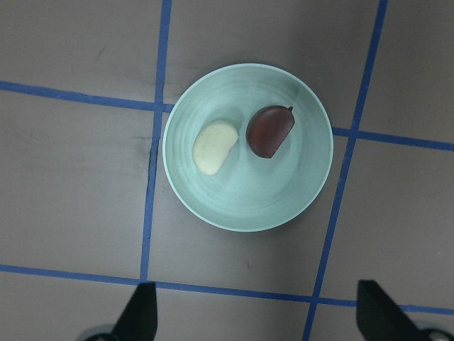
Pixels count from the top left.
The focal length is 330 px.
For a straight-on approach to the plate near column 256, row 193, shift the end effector 23 mm right and 2 mm up.
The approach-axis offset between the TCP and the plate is 261 mm.
